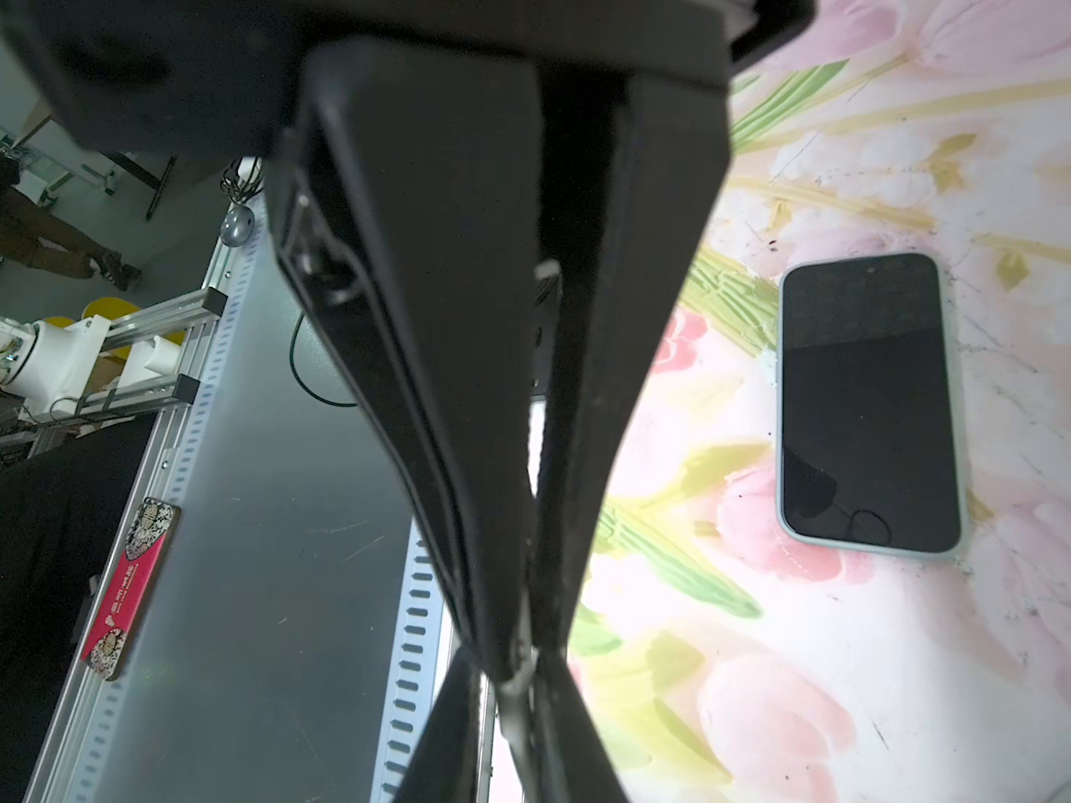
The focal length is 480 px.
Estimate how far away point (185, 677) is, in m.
0.447
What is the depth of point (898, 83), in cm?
30.6
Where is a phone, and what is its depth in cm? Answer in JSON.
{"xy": [872, 484], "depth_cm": 23.3}
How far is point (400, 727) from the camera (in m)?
0.325
